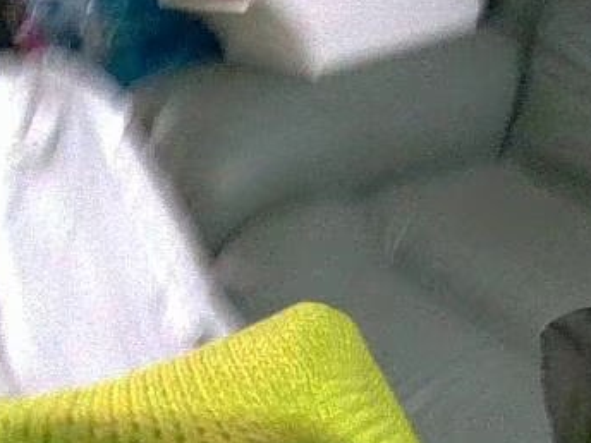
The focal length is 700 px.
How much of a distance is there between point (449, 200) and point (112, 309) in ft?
1.664

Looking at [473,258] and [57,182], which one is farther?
[473,258]

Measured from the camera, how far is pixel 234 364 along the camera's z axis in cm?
7.3

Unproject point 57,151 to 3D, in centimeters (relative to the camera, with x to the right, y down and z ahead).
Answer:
(-15.8, -4.5, 50.2)

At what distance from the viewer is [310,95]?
0.934 meters

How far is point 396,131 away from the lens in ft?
3.115

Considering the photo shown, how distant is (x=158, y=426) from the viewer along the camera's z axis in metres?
0.065

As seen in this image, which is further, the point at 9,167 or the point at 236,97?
the point at 236,97

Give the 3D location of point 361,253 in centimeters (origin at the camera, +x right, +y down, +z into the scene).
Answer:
(7.7, 3.8, 81.5)

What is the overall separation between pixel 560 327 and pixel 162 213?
22.97 inches

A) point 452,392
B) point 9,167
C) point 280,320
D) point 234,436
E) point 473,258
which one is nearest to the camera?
point 234,436

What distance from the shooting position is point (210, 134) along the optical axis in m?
0.883

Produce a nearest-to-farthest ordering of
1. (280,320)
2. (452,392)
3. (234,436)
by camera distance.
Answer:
(234,436) < (280,320) < (452,392)

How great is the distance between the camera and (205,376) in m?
0.071

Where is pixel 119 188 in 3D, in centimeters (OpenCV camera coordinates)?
(-14.0, -2.5, 59.2)

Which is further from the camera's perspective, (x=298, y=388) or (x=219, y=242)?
(x=219, y=242)

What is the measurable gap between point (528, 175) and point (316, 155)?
295 mm

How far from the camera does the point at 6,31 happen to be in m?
0.463

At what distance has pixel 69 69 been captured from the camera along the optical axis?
564mm

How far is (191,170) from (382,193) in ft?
0.831

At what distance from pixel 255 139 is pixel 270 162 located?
0.107ft

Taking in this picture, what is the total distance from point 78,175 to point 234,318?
0.290m

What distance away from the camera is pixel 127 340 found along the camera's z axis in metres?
0.546
